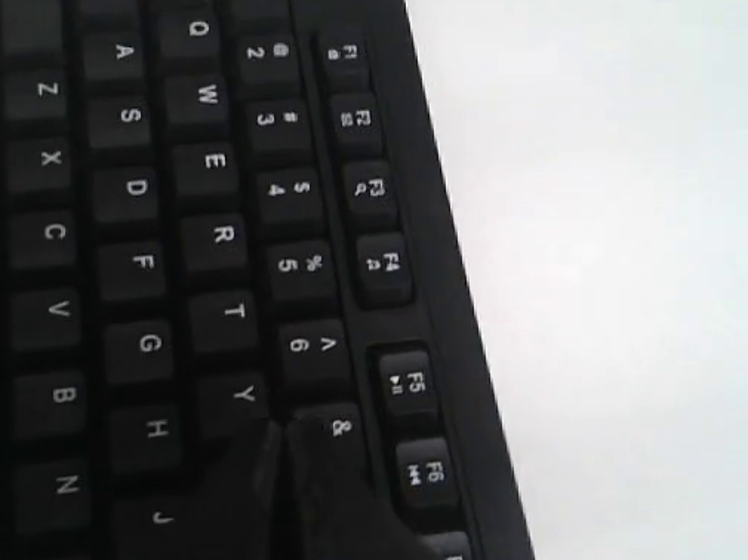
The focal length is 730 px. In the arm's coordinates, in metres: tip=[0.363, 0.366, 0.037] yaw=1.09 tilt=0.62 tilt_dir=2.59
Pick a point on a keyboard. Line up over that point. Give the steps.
Keyboard: at (97, 245)
Where the gripper would land: (269, 509)
Offset right in the image ≈ -0.040 m
Offset up in the image ≈ 0.057 m
Image right, in the arm's axes = (cos(yaw), sin(yaw)) = (cos(1.09), sin(1.09)) = (0.462, 0.887)
Image up, in the arm's axes = (-sin(yaw), cos(yaw)) = (-0.887, 0.462)
Move = offset right × image right + offset up × image up = -0.040 × (0.462, 0.887) + 0.057 × (-0.887, 0.462) = (-0.069, -0.009) m
Goal = tip + move = (0.363, 0.366) + (-0.069, -0.009) = (0.294, 0.357) m
Length of the move = √((-0.069)² + (-0.009)²) = 0.070 m
Lined up before moving (within 0.02 m)? 0.070 ≥ 0.02, so no
